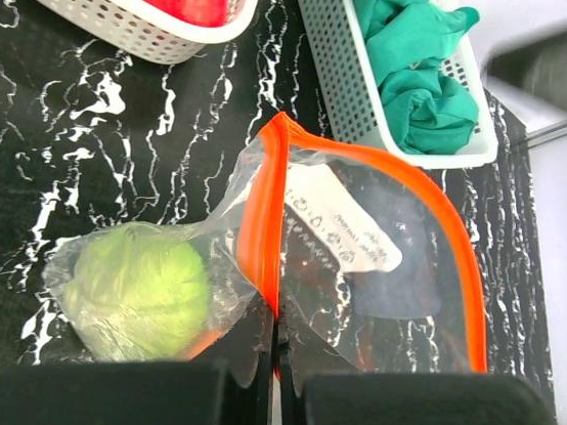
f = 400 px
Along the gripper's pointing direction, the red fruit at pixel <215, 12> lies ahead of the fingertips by 28.7 cm.
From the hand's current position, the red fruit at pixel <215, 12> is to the left.
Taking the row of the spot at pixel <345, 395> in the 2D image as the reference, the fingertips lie above it.
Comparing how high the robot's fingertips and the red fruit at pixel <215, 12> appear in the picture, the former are lower.
